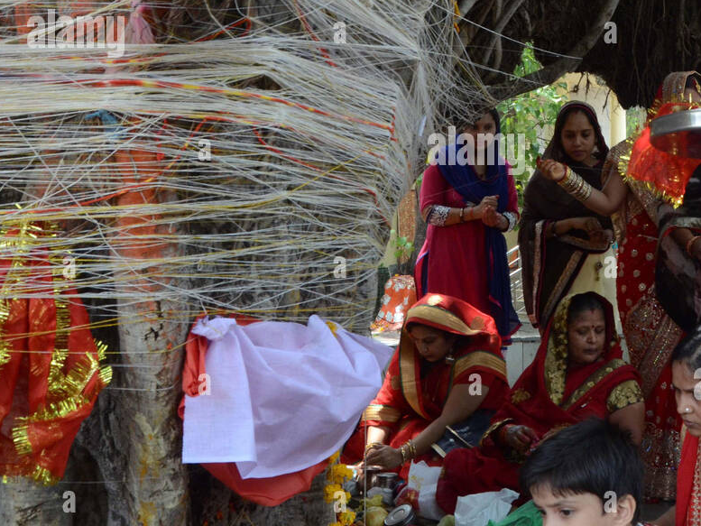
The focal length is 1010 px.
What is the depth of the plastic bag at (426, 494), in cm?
415.6
